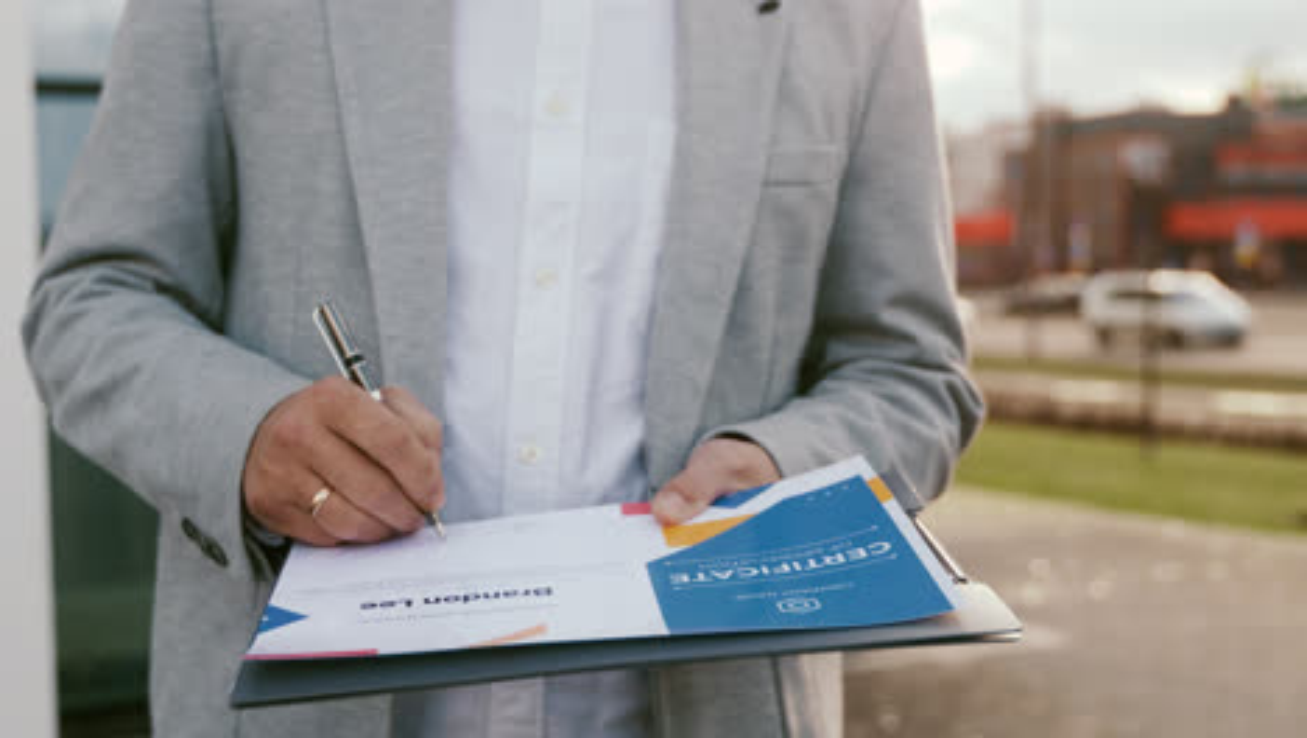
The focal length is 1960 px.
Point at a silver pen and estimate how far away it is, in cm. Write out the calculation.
Location: (356, 367)
Opposite edges: (319, 303), (442, 538)
Size in the image = sqrt((442 - 319)^2 + (538 - 303)^2) = 265 px
True size: about 11.8 cm
Depth = focal length * true size / size in the image = 1960 * 11.8 / 265 = 87.3 cm
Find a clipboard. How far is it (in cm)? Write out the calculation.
Location: (613, 655)
Opposite edges: (233, 689), (1015, 616)
Size in the image = sqrt((1015 - 233)^2 + (689 - 616)^2) = 785 px
True size: about 30.8 cm
Depth = focal length * true size / size in the image = 1960 * 30.8 / 785 = 76.9 cm
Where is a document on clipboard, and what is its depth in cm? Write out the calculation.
Location: (621, 577)
Opposite edges: (263, 616), (934, 543)
Size in the image = sqrt((934 - 263)^2 + (616 - 543)^2) = 675 px
True size: about 28.2 cm
Depth = focal length * true size / size in the image = 1960 * 28.2 / 675 = 81.9 cm
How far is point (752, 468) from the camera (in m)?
0.923
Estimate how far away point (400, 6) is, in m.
0.946
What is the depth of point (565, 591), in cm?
81.4
